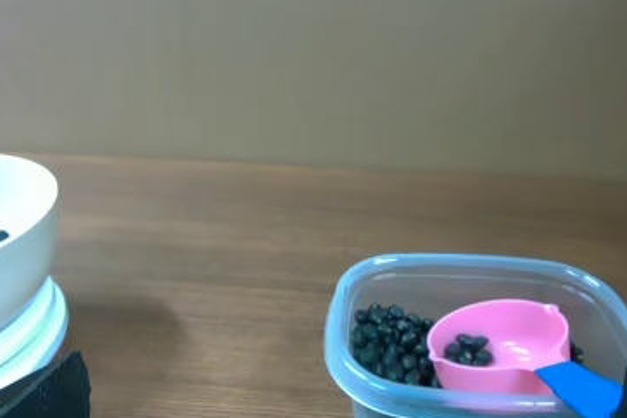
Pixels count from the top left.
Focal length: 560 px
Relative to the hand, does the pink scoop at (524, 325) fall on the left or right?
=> right
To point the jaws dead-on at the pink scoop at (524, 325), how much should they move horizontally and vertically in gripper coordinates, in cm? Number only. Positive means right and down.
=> [9, 14]
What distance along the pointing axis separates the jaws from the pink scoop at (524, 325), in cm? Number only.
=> 19
